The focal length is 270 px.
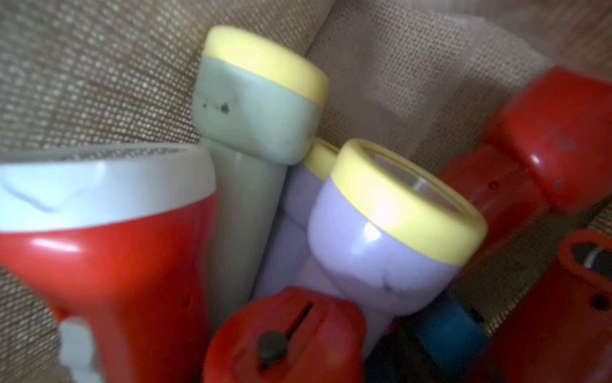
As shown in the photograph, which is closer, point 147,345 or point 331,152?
point 147,345

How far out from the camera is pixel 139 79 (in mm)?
93

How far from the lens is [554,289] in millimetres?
70

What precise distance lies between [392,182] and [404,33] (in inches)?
4.09

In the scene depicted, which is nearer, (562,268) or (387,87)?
(562,268)

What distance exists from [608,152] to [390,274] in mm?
76

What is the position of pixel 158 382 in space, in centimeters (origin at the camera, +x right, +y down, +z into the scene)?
(-3.5, 4.3, 6.6)

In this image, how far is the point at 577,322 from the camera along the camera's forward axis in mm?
62

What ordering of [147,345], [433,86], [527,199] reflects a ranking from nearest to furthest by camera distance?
1. [147,345]
2. [527,199]
3. [433,86]

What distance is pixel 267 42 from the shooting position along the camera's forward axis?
0.085 meters

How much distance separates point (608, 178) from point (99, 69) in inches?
6.17

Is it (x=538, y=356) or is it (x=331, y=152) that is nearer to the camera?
(x=538, y=356)

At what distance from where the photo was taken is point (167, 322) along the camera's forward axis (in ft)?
0.212

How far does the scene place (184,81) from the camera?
0.103 meters

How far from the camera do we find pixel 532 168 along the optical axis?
85mm

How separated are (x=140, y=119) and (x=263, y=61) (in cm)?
4.9

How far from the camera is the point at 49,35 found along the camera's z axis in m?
0.071

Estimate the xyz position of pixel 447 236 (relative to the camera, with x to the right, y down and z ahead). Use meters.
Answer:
(0.035, 0.010, 0.064)

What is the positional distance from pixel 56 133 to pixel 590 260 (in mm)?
149

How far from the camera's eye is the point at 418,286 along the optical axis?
67 millimetres

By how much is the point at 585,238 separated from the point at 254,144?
9.7 centimetres

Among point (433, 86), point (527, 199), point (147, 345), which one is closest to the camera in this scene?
point (147, 345)

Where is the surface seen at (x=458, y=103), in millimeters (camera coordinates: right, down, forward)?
(74, -39, 128)
